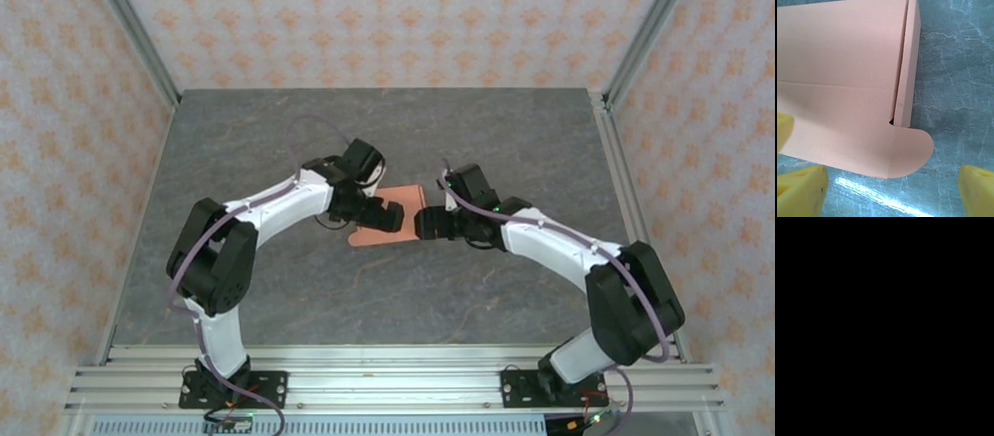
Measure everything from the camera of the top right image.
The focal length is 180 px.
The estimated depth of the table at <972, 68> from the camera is 6.0 in.
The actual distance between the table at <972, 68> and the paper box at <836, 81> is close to 4.6 in.
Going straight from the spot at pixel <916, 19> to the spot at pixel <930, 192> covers 5.9 in.
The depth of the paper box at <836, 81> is 5.8 in.
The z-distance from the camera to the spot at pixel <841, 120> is 5.6 in.
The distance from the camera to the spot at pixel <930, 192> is 6.2 in.
